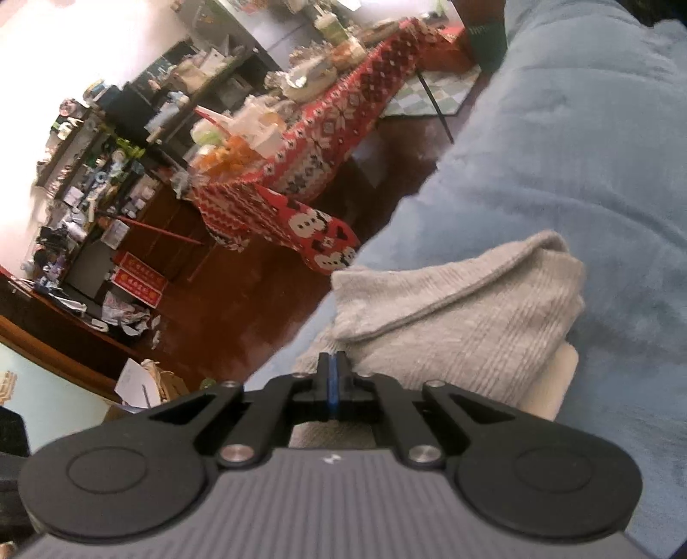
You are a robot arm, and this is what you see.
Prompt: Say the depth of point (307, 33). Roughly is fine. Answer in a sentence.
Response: It's about 6 ft away.

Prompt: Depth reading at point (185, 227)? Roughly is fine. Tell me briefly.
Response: 8 ft or so.

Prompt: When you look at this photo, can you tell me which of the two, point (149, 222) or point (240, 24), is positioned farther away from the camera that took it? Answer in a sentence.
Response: Point (149, 222), it's more distant.

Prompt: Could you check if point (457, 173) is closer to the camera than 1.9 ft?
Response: yes

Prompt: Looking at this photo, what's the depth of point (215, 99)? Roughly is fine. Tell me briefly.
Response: Looks like 6 ft.

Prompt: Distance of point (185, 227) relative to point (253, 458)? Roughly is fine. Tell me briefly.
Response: approx 9 ft

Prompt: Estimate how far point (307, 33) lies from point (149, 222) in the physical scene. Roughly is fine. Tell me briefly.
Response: Approximately 6 ft.

